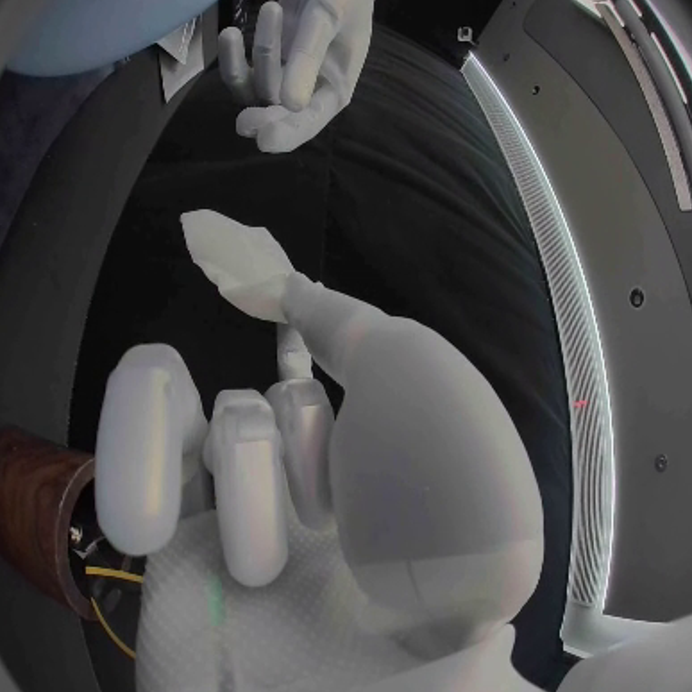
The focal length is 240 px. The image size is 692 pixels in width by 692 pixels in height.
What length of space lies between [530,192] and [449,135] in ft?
2.18

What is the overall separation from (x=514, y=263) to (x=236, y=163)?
1.29 m

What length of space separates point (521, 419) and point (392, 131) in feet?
3.73

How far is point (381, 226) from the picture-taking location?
755 millimetres

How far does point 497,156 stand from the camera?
1.39 meters

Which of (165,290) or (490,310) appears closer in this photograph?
(165,290)

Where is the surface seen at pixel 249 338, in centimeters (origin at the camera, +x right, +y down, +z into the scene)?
(-21.2, -1.4, 50.4)

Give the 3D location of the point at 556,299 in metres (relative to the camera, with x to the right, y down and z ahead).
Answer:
(1.246, -0.243, 1.097)

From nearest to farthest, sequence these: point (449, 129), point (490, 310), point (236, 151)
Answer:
point (236, 151), point (490, 310), point (449, 129)

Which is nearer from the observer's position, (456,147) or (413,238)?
(413,238)

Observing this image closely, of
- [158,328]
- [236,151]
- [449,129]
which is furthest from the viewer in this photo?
[449,129]

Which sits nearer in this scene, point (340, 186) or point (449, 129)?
point (340, 186)

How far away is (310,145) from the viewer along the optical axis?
73.6cm

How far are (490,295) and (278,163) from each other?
0.89m

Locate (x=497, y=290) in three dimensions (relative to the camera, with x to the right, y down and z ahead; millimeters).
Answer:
(666, -204, 928)

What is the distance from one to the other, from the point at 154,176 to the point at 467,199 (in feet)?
4.20

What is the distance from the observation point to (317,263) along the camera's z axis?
627 mm

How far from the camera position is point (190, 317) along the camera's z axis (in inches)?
18.33

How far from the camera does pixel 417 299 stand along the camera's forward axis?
2.383 feet

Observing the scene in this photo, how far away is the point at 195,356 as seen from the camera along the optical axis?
45.1cm

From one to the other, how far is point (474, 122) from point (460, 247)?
1279mm

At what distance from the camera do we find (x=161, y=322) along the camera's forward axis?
0.44 meters

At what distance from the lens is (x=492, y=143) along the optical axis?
141.9 cm
